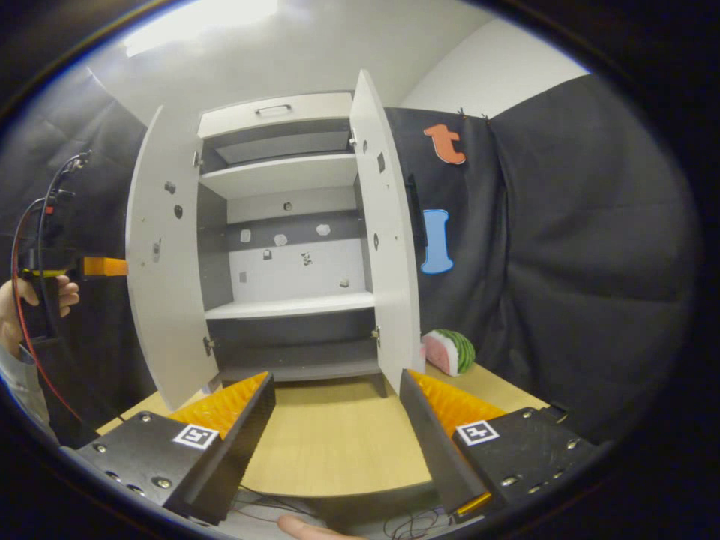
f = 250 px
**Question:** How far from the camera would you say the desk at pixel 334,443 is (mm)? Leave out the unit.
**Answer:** 452

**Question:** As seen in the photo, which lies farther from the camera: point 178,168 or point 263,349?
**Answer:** point 263,349

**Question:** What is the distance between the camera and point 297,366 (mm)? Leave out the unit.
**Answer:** 697

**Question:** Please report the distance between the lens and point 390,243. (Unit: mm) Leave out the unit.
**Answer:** 435

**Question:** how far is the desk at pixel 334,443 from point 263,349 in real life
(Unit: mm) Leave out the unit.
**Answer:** 517

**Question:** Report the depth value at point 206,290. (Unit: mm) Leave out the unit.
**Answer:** 601

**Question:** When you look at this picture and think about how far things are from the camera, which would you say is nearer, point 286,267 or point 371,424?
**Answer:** point 371,424

